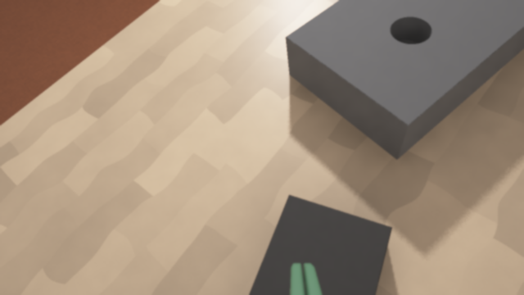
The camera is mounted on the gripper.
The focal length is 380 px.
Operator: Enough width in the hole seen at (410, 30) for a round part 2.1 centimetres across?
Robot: Yes.
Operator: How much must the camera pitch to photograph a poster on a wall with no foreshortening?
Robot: 57 deg.
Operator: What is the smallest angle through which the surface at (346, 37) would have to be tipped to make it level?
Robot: 0 deg.
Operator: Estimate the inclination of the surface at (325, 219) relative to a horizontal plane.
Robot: 0 deg.
